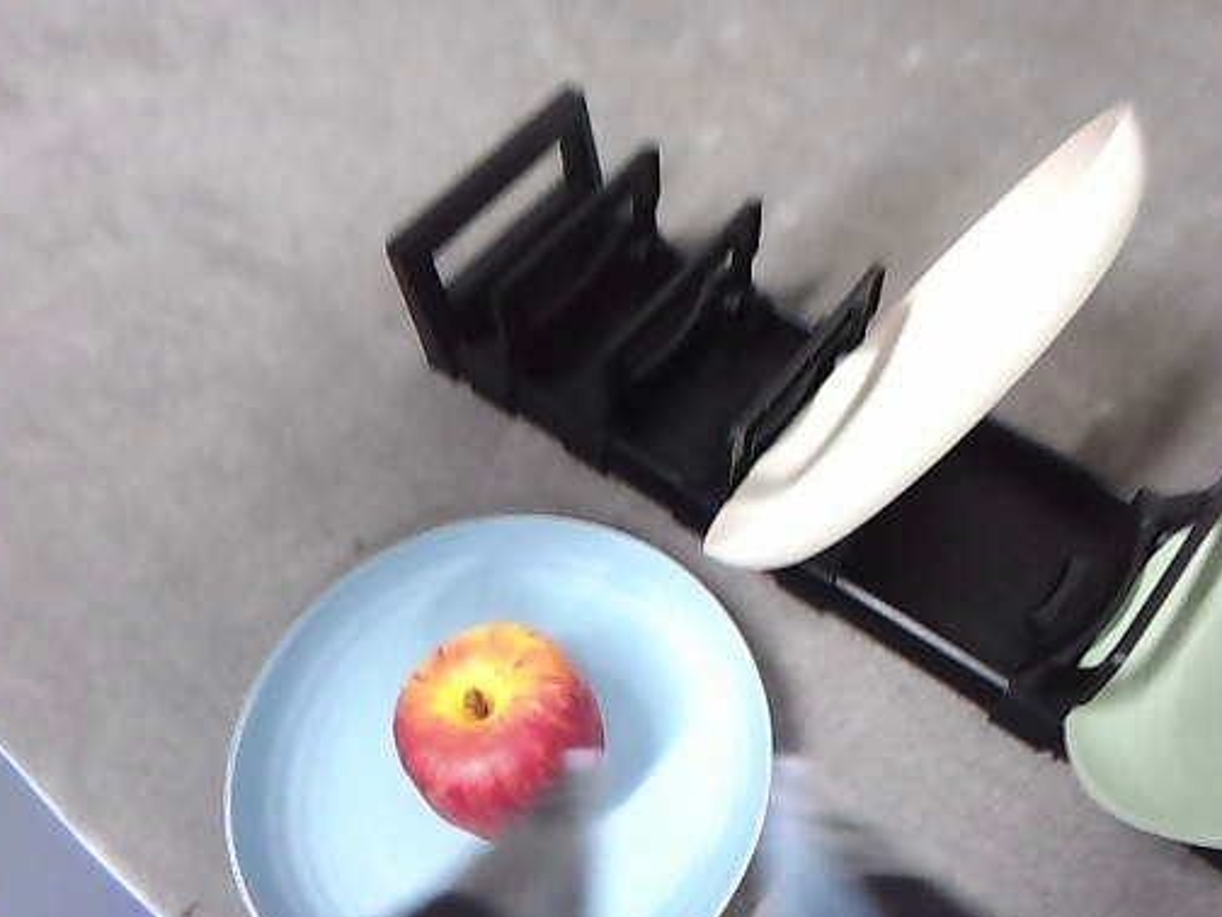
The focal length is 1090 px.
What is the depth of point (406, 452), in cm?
50.0
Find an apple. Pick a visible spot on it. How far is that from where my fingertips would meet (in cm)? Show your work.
Where the fingertips would meet: at (687, 789), depth ≈ 13.4 cm
Apple: at (495, 719), depth ≈ 36.3 cm
Forward = object depth - fingertip depth = 36.3 - 13.4 = 22.9 cm
Right of the fingertips ≈ -6.4 cm
Down from the fingertips ≈ 2.1 cm
Total distance = √(forward² + right² + down²) = √(22.9² + (-6.4)² + 2.1²) = 23.9 cm
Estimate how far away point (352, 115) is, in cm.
60.7
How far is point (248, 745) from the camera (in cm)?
41.2
